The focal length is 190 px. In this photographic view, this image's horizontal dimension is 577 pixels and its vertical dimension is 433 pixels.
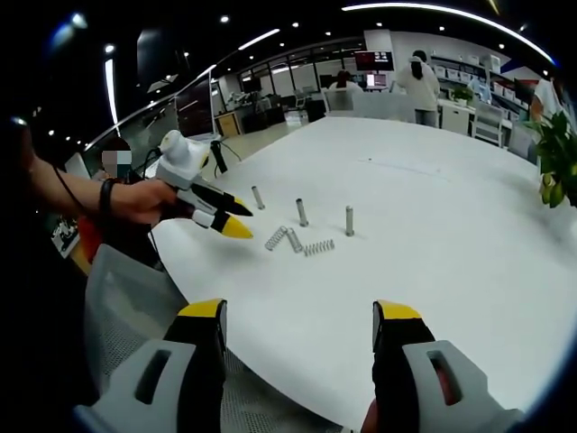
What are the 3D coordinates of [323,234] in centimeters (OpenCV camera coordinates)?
(4.9, 2.7, 34.1)

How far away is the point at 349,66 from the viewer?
158.75 inches

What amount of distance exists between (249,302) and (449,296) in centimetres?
29.9

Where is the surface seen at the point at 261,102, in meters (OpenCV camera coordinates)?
(-0.971, -3.266, 4.499)

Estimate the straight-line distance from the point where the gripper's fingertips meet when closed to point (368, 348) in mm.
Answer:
134

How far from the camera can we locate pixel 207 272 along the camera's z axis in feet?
1.055

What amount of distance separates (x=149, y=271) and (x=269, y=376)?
1.017 ft

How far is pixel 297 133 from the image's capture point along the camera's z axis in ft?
2.960

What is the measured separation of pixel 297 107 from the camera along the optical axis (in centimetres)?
468.1

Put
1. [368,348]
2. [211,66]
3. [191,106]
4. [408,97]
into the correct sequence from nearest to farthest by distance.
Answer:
[368,348] → [191,106] → [408,97] → [211,66]

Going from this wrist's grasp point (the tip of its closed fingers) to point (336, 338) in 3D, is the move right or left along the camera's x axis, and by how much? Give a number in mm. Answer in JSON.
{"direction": "right", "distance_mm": 46}

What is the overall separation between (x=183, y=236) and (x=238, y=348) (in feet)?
1.084

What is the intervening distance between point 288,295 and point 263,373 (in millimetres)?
121

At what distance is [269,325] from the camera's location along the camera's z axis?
23.0 centimetres

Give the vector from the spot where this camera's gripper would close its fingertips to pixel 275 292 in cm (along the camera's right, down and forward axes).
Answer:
(-3.5, 4.6, 14.4)

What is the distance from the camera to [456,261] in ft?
0.740

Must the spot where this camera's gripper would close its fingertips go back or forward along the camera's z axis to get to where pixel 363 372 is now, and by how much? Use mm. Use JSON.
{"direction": "forward", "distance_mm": 31}

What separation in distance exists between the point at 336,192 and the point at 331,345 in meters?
0.328

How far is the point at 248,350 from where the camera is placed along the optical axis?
20.4 cm

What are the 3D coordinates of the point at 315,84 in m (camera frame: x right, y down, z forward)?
(0.588, -4.005, 4.564)

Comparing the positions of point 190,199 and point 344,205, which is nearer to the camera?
point 190,199

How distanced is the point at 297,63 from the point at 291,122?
6.919 ft

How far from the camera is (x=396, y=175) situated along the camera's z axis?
445 mm

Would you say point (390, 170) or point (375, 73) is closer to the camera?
point (390, 170)

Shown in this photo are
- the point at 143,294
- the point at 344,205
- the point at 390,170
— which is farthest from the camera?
the point at 390,170

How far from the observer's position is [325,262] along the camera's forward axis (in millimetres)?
294

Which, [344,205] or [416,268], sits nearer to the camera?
[416,268]
